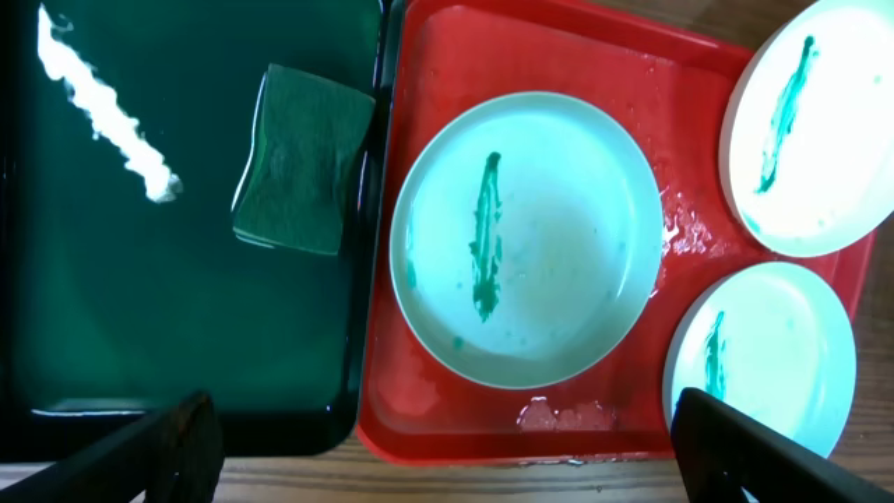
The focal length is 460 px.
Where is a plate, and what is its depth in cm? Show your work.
Pixel: (525, 225)
Edges: (525, 92), (525, 387)
Apparent size = 387 − 92 = 295 px
Physical size ≈ 18.6 cm
Depth = focal length × physical size ÷ apparent size = 460 × 18.6 ÷ 295 = 29.0 cm
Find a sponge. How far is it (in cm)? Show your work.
Pixel: (312, 112)
Edges: (281, 245), (322, 78)
Apparent size = √((322 − 281)² + (245 − 78)²) = 172 px
Physical size ≈ 8.6 cm
Depth = focal length × physical size ÷ apparent size = 460 × 8.6 ÷ 172 = 23.0 cm
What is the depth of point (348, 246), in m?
0.269
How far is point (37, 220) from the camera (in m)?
0.226
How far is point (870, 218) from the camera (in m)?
0.349
